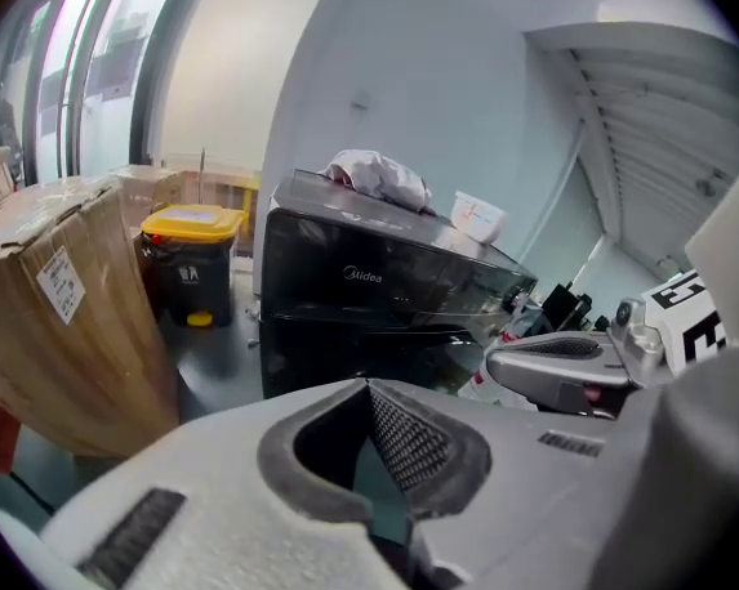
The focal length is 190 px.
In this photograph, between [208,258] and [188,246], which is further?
[208,258]

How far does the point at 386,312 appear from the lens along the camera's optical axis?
0.25 m

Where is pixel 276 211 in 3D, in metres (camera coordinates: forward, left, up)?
(0.153, 0.082, 0.073)

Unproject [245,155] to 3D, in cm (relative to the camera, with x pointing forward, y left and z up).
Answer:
(89.1, 75.3, 84.7)

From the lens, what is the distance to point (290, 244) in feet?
0.55

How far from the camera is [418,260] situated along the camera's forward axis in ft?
0.72

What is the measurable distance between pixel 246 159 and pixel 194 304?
2.977 feet

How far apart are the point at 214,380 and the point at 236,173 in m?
1.27

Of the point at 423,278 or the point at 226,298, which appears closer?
the point at 423,278

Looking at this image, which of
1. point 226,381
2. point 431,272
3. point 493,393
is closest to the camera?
point 431,272

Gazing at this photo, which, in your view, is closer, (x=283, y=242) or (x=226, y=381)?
(x=283, y=242)

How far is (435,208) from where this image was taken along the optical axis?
1.15 metres

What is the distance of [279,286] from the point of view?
0.606ft

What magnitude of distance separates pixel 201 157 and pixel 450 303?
124.8 cm

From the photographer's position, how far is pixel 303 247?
0.571 ft

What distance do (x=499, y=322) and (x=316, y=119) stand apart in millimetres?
1066

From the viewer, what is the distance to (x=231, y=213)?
0.74 metres

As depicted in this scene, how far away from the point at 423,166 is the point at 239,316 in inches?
53.61

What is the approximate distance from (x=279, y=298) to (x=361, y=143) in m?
0.97

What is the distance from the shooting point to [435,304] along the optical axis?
274 millimetres

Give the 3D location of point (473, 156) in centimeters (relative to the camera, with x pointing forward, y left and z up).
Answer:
(98.2, -67.1, 87.0)

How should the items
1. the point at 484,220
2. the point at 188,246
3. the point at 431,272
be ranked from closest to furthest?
the point at 431,272, the point at 484,220, the point at 188,246

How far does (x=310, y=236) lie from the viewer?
171mm
